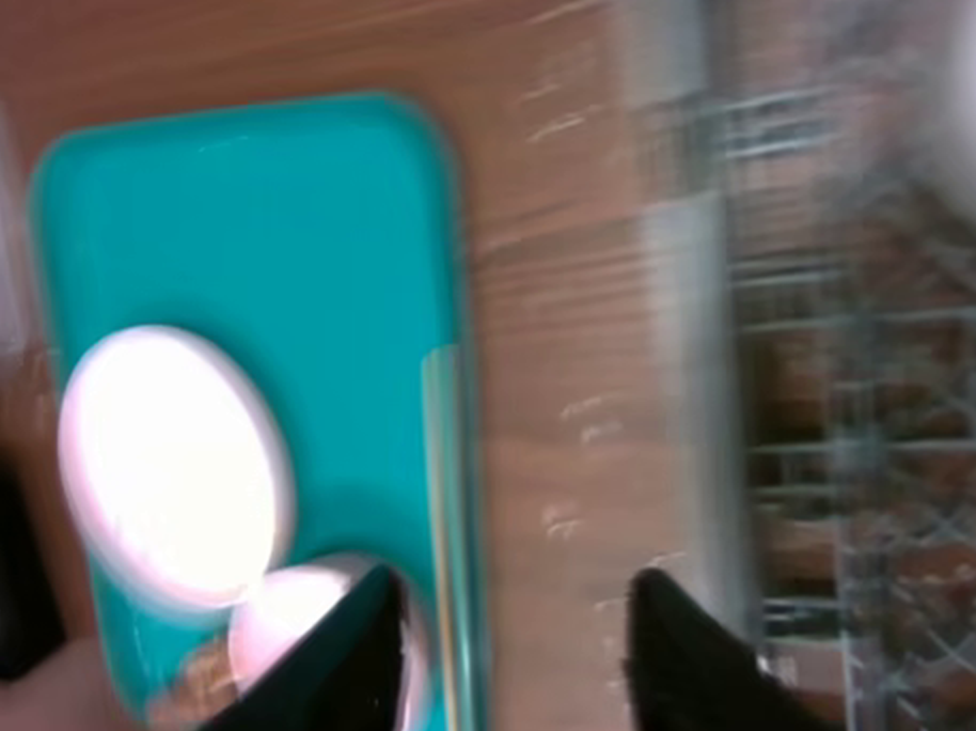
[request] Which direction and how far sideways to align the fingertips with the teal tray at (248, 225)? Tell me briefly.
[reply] For the teal tray: 157 mm to the left.
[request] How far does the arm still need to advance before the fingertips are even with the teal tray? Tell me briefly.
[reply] About 322 mm, forward only.
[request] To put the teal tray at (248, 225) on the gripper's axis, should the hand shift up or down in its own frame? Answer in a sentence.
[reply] It's down.
